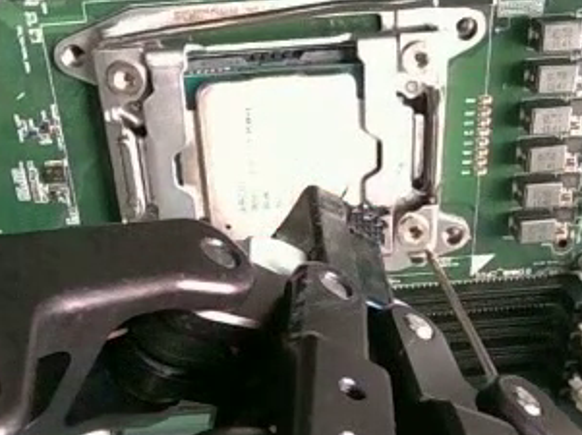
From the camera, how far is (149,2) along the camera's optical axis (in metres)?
0.180

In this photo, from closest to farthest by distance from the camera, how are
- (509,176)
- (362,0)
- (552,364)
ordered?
(362,0) < (509,176) < (552,364)

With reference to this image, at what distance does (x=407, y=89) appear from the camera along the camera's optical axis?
192 mm

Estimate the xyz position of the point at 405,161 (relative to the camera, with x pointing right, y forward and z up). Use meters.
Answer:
(0.029, 0.195, 0.014)

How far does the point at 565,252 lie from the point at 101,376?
156 mm

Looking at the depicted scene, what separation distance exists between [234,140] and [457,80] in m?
0.058

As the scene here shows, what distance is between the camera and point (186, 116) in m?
0.187

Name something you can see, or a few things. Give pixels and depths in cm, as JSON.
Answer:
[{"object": "cpu", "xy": [277, 138], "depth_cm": 18.9}]

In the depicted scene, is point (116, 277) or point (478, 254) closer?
point (116, 277)

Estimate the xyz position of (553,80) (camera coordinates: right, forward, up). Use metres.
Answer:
(0.064, 0.190, 0.033)

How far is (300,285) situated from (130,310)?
0.032 m

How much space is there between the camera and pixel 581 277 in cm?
22.0

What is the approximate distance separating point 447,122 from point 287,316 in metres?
0.103

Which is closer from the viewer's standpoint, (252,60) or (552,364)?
(252,60)

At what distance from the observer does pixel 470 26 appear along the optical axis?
0.624 feet

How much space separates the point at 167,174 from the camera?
0.192 m

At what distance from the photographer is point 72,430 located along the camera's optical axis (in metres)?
0.098

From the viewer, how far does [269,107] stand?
0.609 ft
